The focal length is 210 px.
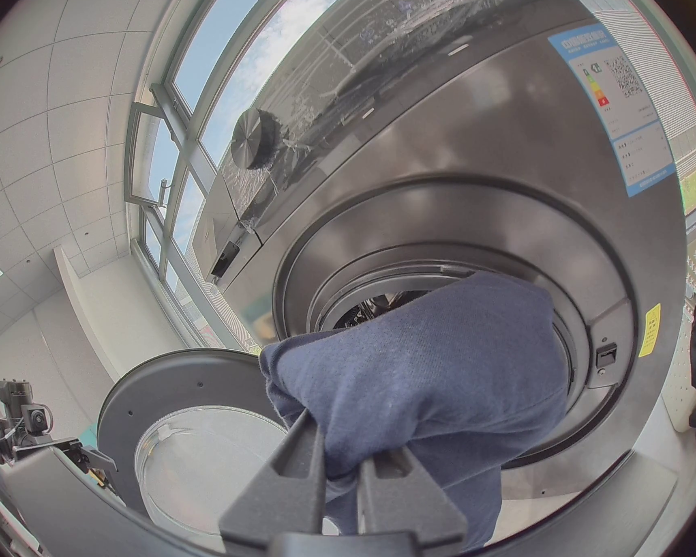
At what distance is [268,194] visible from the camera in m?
0.192

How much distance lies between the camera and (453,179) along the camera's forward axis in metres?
0.126

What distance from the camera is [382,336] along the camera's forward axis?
7.9 cm

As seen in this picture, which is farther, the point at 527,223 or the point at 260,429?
the point at 260,429

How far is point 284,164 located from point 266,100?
0.067 metres

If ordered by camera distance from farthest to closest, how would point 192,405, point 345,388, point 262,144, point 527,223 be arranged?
point 192,405
point 262,144
point 527,223
point 345,388

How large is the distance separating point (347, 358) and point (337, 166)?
142 mm

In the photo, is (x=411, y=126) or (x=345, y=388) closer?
(x=345, y=388)

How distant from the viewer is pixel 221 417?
0.787 ft

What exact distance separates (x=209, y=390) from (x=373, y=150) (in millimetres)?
352

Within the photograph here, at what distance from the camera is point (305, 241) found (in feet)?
0.684

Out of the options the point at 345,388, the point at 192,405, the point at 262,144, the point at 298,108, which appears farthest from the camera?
the point at 192,405

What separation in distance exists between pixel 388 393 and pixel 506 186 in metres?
0.140

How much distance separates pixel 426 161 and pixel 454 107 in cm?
4.0

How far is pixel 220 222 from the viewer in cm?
25.1

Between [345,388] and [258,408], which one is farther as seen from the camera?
[258,408]

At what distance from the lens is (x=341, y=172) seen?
6.13 inches

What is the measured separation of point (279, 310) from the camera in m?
0.293

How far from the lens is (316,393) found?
66mm

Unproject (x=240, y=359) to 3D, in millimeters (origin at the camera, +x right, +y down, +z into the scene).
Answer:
(-162, 122, 282)

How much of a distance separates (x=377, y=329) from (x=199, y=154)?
73.29 inches

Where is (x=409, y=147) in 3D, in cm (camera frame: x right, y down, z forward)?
(4.2, -8.8, 12.7)

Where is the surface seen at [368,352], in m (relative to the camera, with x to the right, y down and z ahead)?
(0.008, 0.027, 0.074)
